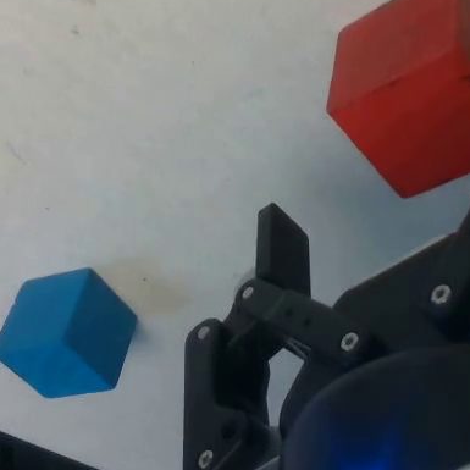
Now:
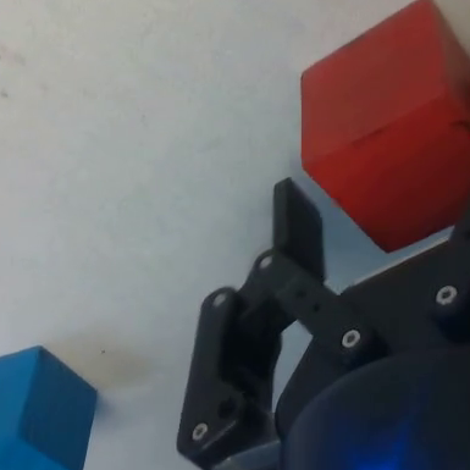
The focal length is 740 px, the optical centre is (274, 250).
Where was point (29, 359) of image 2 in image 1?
[79, 279]
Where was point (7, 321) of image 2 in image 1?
[63, 242]
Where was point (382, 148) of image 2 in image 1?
[397, 100]
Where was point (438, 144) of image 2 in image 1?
[447, 101]
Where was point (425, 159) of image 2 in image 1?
[435, 114]
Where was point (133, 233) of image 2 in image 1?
[178, 170]
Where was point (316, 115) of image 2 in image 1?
[344, 69]
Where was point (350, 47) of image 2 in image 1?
[383, 10]
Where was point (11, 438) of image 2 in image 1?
[57, 344]
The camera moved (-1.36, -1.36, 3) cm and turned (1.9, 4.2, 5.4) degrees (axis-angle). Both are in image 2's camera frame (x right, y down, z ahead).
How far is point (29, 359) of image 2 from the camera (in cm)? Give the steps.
Same point in image 1: (79, 279)
Lens distortion: small
With the camera's turn undone = (79, 279) rotated by (-1.9, -4.2, -5.4) degrees = (24, 326)
Disparity in y = 326 - 359 = -33 px
Pixels from centre = 326 - 250 = 76 px
Depth = (focal length × move down - pixels from centre × move ahead) / disparity = (740 × (-1.36) - 76 × 3) / (-33) = (-1006.4 - 228) / (-33) = -1234.4 / (-33) = 37.4 cm
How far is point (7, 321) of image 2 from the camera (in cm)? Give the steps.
Same point in image 1: (63, 242)
Lens distortion: small
With the camera's turn undone = (63, 242) rotated by (-1.9, -4.2, -5.4) degrees = (4, 290)
Disparity in y = 290 - 321 = -31 px
Pixels from centre = 290 - 250 = 40 px
Depth = (focal length × move down - pixels from centre × move ahead) / disparity = (740 × (-1.36) - 40 × 3) / (-31) = (-1006.4 - 120) / (-31) = -1126.4 / (-31) = 36.3 cm
